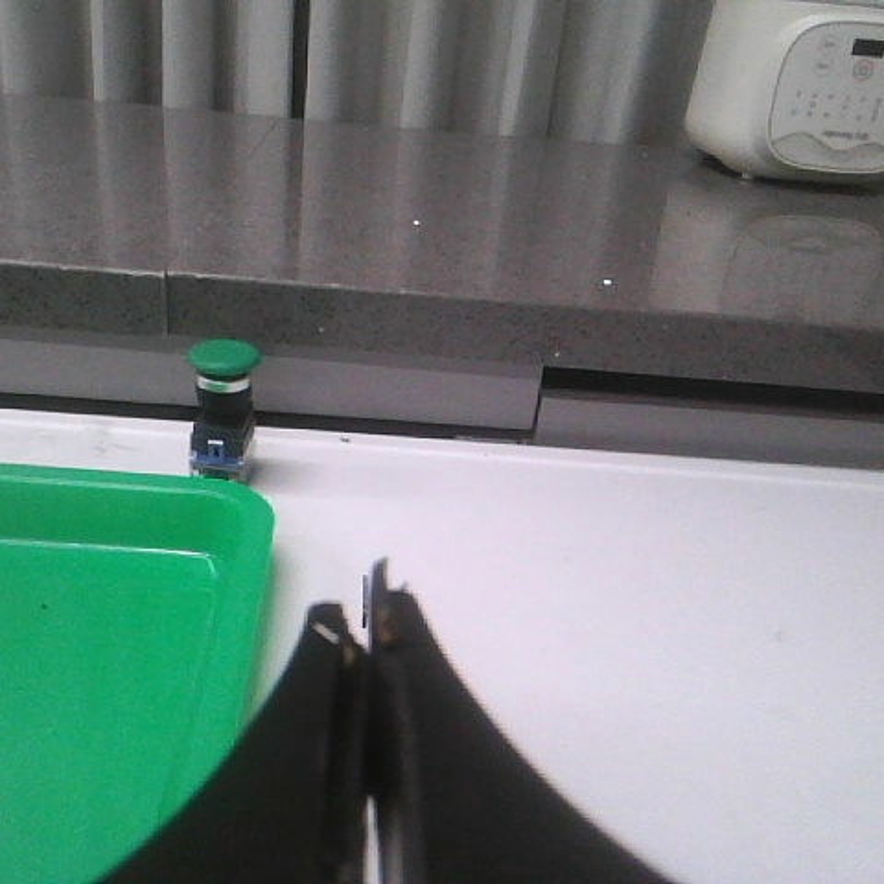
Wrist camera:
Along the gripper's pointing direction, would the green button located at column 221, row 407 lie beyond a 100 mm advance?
Yes

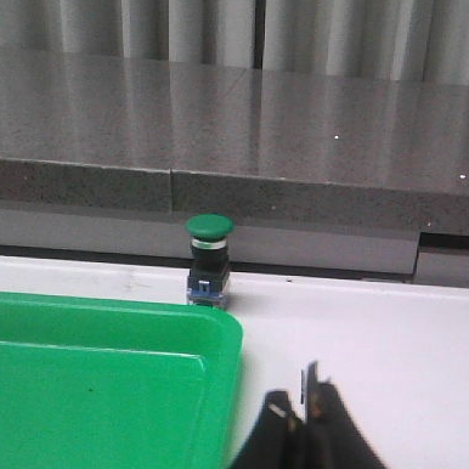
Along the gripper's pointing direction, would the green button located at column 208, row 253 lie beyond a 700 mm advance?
No

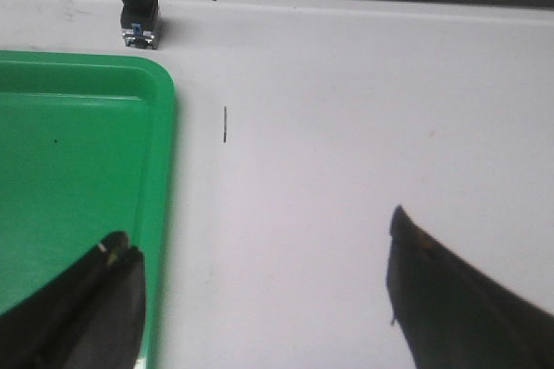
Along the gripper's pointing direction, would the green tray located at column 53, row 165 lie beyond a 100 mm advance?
Yes

